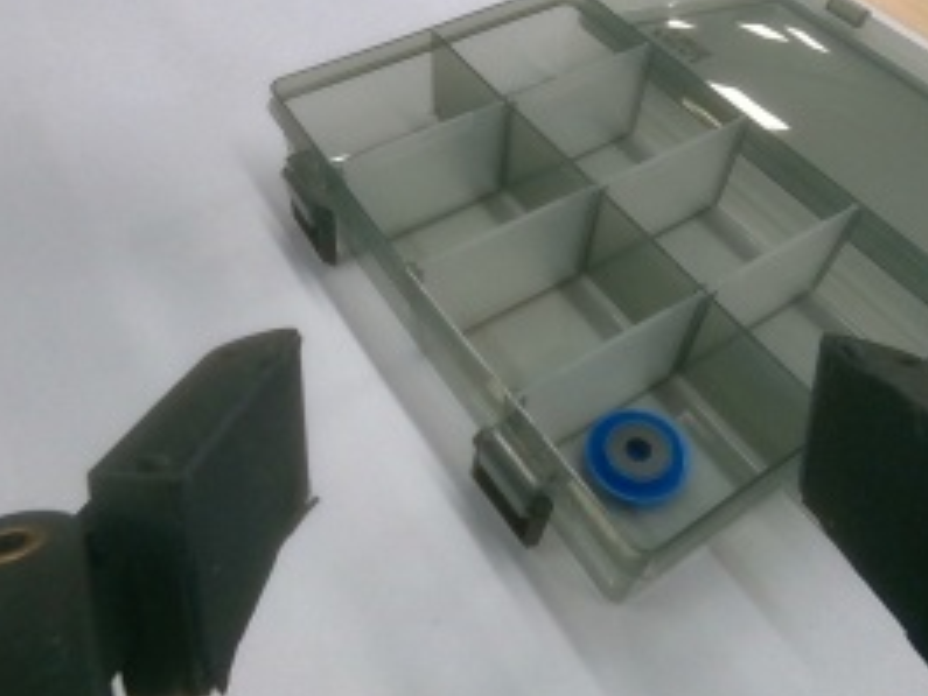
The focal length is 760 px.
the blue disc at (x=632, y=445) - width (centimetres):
3
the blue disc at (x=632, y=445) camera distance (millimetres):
217
